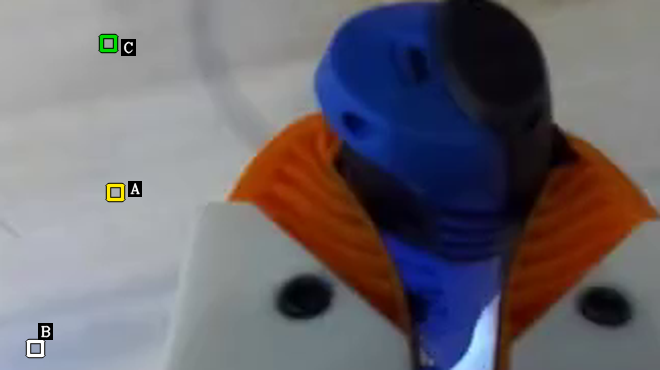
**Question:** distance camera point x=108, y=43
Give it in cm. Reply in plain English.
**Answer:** Measured from the camera, point x=108, y=43 is 30.9 centimeters away.

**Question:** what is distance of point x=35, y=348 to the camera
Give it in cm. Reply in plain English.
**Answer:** Point x=35, y=348 appears at a camera distance of 36.7 centimeters.

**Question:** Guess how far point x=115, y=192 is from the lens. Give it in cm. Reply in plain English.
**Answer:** The depth of point x=115, y=192 is 33.5 centimeters.

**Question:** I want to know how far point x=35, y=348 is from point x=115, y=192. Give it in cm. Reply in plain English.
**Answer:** As the crow flies, point x=35, y=348 to point x=115, y=192 is 8.7 centimeters.

